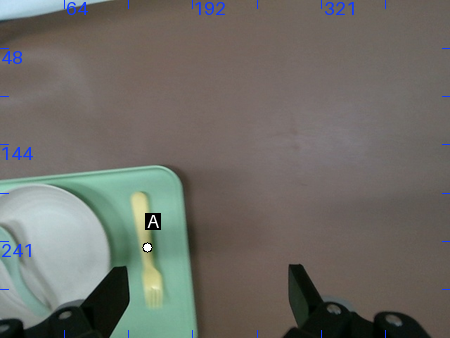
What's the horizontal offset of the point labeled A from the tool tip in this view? 0.10m to the left
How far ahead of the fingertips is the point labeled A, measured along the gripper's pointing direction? about 0.20m
